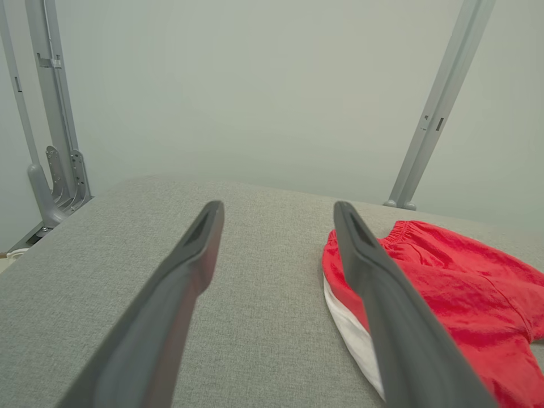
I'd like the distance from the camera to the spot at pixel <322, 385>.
Looks like 24 centimeters.

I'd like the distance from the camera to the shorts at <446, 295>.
Looks like 29 centimeters.

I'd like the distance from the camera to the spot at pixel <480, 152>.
Looks like 76 centimeters.

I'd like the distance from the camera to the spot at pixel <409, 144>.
Looks like 76 centimeters.

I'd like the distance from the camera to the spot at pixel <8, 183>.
Looks like 63 centimeters.

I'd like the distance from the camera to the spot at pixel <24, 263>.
Looks like 31 centimeters.

